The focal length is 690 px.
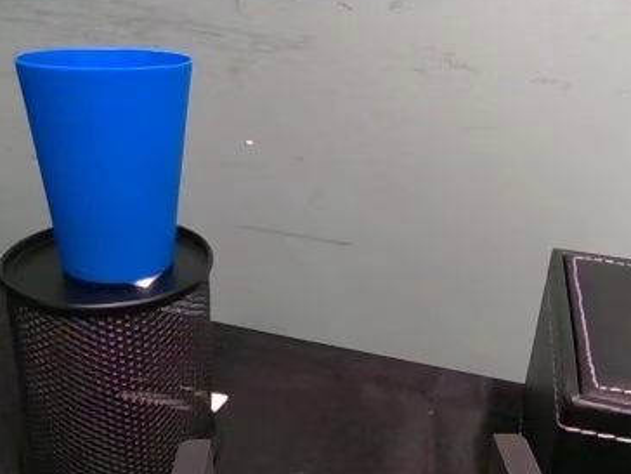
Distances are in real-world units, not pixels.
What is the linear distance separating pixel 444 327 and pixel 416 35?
0.279 metres

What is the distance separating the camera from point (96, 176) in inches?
9.24

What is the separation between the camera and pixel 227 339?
40.8cm

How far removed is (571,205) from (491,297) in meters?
0.114

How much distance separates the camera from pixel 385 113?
618 mm

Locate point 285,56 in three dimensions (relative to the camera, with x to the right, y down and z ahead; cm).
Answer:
(-2.8, -16.6, 62.8)

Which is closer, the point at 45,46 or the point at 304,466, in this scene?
the point at 304,466

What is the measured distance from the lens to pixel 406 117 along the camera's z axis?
61.4 centimetres

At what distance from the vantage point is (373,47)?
0.601 m

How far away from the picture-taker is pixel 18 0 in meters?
0.694

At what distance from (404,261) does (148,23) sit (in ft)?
1.111

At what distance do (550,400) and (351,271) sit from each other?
0.451 metres

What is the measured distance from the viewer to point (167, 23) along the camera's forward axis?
65.2cm

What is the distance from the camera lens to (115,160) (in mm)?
233

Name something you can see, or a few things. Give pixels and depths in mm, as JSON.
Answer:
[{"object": "blue cup", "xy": [108, 186], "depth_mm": 237}, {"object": "holder", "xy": [110, 368], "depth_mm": 247}]

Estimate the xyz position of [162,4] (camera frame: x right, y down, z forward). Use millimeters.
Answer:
(-146, -221, 647)

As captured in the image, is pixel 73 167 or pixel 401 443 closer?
pixel 73 167

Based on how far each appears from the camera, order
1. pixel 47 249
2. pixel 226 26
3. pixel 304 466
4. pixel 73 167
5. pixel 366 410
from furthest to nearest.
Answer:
pixel 226 26 > pixel 366 410 > pixel 304 466 > pixel 47 249 > pixel 73 167
